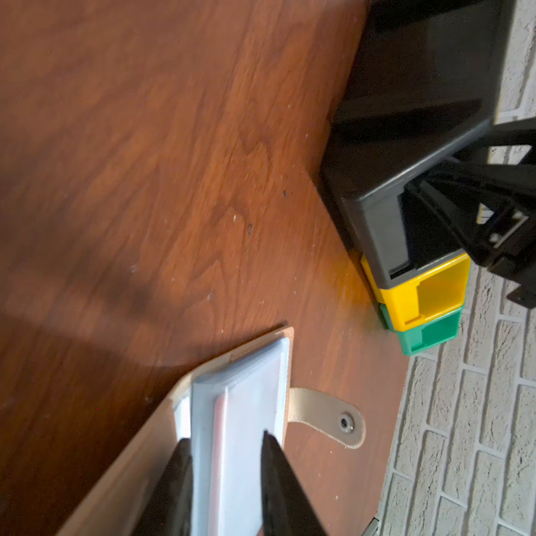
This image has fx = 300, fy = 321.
L/R offset from the jaws to the yellow bin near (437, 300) (millimetres; positive means right): 221
depth at the yellow bin (millimetres): 318
